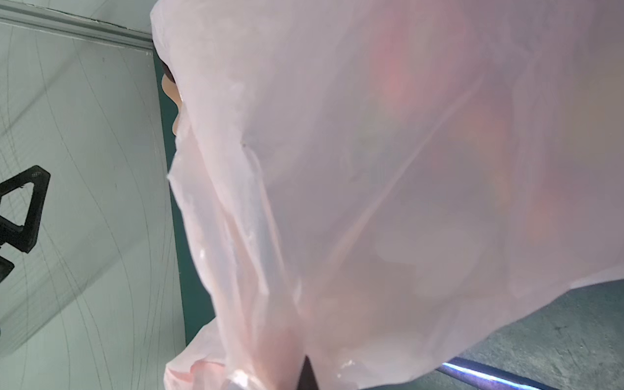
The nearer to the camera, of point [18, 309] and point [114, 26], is point [18, 309].
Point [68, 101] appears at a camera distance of 64.5 cm.
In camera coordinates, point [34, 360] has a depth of 54.7 cm.
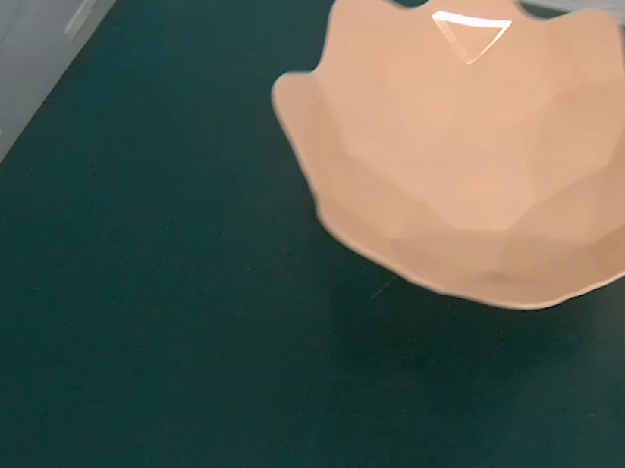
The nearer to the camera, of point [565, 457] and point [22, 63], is point [565, 457].
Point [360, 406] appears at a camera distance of 27.2 cm.
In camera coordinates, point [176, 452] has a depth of 27.2 cm.
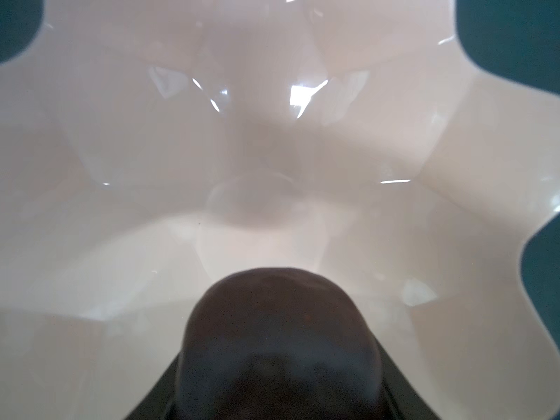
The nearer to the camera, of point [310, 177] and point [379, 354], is point [379, 354].
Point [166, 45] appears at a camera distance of 9.3 cm.
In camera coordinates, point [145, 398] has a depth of 6.5 cm.
